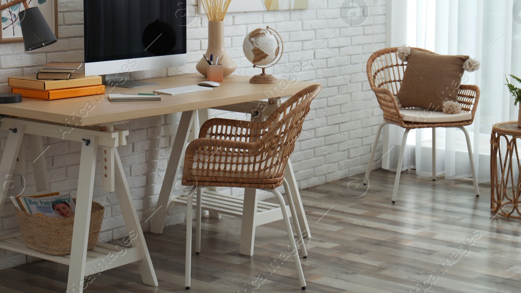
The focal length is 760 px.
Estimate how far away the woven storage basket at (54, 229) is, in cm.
291.2
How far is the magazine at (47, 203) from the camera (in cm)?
302.0
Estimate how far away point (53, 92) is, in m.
2.994
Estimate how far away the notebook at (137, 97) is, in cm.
297.9
